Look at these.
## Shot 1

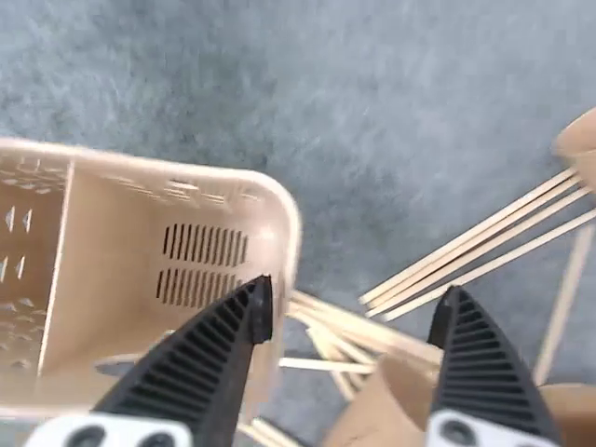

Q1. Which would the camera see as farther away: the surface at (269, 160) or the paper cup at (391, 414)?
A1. surface at (269, 160)

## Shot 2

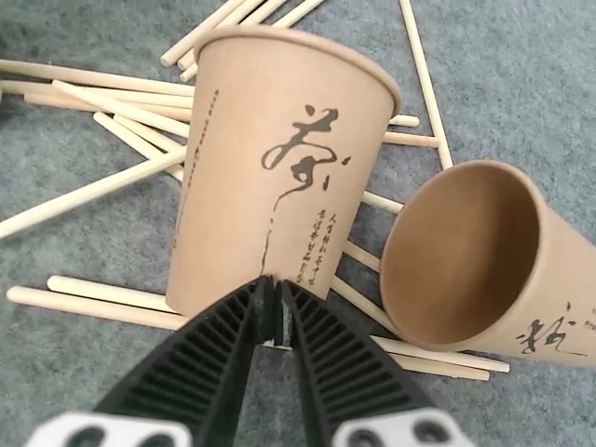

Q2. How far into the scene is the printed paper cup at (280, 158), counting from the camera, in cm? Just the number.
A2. 12.0

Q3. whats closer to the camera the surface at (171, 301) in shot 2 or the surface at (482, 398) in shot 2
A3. surface at (171, 301) in shot 2

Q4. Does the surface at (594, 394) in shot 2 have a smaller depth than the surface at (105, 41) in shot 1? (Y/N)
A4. Y

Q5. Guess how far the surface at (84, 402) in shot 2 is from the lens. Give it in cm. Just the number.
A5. 14.3

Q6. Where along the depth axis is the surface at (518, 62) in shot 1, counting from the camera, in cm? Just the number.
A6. 30.9

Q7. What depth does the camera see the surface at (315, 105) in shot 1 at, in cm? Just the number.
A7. 29.4

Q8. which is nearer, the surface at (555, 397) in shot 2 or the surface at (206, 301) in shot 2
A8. surface at (206, 301) in shot 2

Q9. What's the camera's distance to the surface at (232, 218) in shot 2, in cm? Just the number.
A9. 12.5

